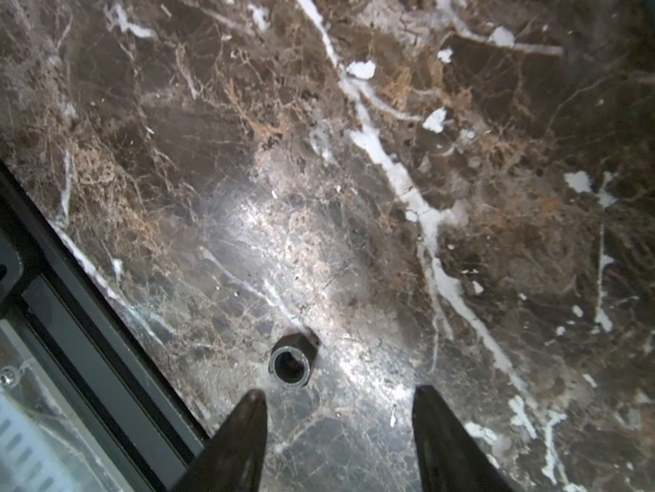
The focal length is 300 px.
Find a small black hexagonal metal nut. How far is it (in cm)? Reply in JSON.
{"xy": [295, 351], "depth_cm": 14.0}
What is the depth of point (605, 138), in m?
0.121
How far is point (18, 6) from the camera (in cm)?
16.0
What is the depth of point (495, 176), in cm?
12.9
